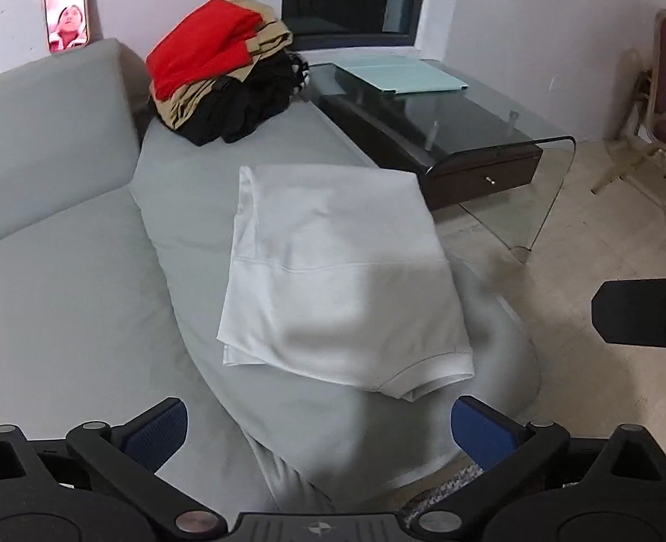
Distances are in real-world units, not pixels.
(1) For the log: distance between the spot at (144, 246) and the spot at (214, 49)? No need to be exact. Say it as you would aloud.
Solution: thirty centimetres
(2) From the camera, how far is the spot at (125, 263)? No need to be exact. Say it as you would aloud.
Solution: fifty centimetres
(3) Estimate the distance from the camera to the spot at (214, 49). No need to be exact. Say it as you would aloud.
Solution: fifty-three centimetres
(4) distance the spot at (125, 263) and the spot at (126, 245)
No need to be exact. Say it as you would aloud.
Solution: four centimetres
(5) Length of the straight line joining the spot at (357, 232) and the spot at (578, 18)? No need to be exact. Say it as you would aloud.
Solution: one hundred sixty-six centimetres
